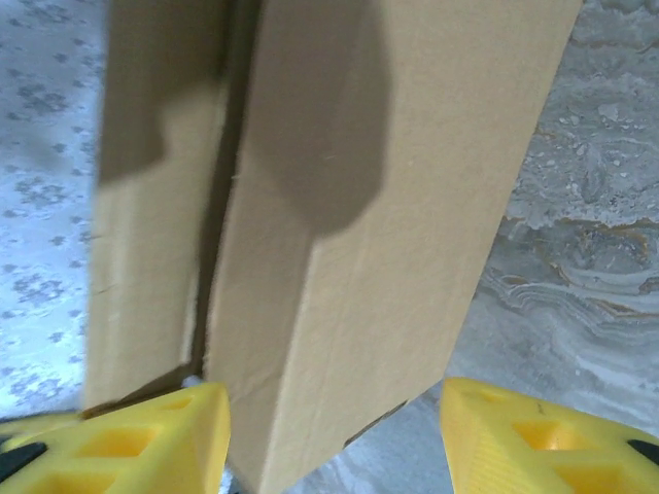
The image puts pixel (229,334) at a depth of 15.8 cm.
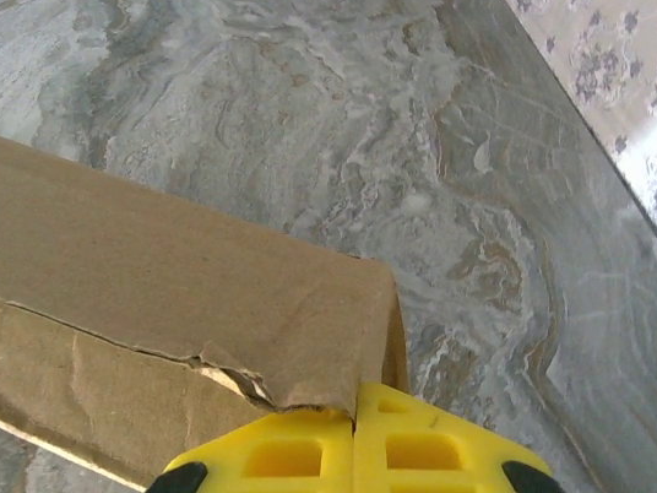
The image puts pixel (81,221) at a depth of 11.2 cm.
